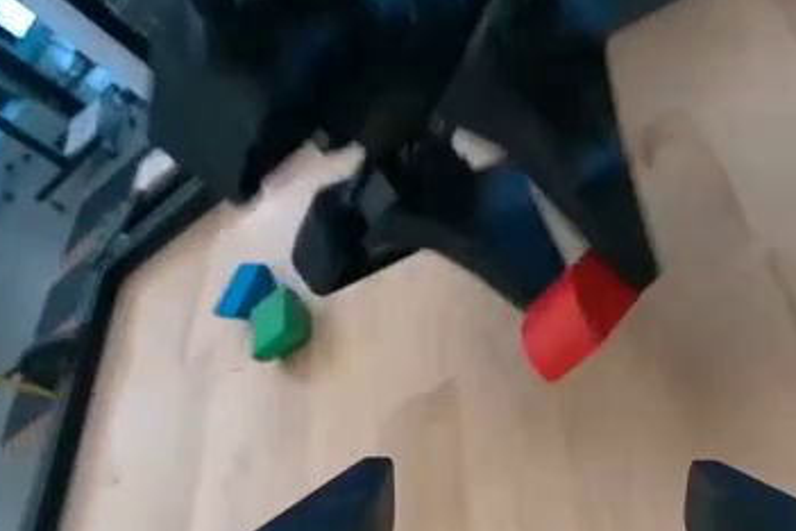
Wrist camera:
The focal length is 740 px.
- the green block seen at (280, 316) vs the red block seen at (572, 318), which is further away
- the green block
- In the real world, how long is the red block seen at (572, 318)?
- about 1.4 in
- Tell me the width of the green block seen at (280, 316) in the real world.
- about 1.5 in
